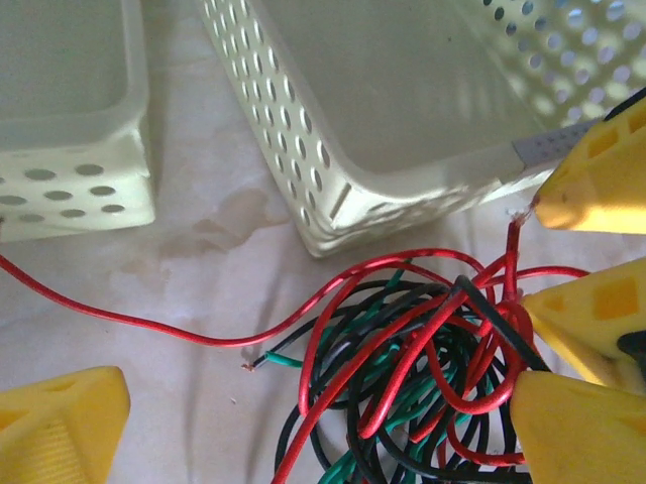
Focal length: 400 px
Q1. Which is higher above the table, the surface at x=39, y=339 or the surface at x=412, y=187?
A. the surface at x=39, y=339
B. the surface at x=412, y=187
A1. B.

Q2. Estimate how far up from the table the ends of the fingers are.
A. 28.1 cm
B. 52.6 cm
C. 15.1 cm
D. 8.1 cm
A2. D.

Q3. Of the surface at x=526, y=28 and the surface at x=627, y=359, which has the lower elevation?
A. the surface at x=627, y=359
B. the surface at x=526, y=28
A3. B.

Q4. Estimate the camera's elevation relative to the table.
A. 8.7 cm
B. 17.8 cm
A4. B.

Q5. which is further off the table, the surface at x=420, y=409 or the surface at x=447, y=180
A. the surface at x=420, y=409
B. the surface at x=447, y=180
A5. B.

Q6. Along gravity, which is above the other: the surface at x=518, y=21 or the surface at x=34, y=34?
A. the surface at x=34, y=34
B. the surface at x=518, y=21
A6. B.

